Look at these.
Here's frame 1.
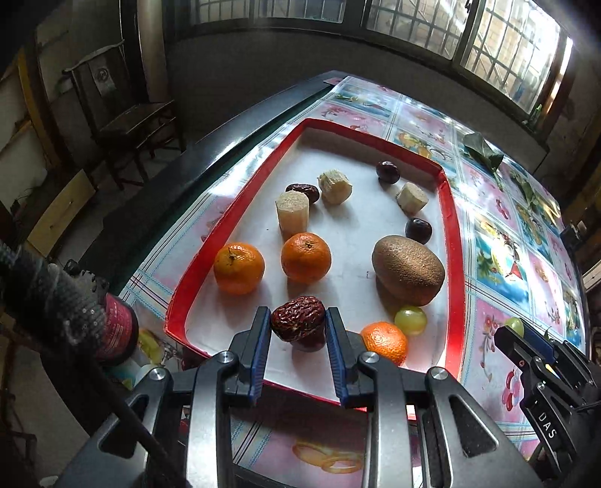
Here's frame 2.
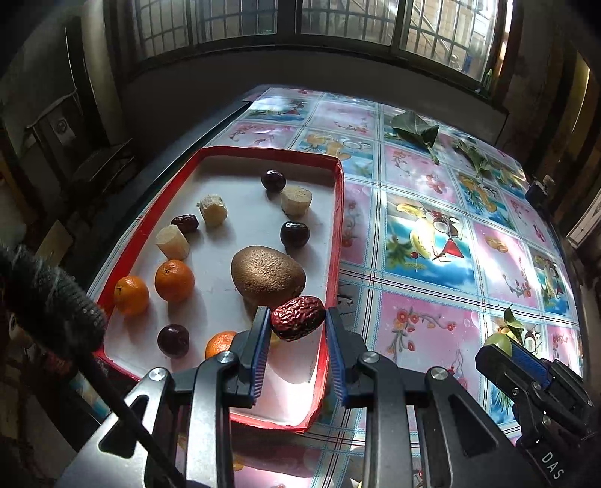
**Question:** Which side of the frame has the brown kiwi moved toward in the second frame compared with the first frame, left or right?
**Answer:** Left.

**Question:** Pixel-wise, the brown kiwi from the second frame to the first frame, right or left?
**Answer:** Right.

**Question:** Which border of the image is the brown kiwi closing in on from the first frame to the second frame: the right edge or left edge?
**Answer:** Left edge.

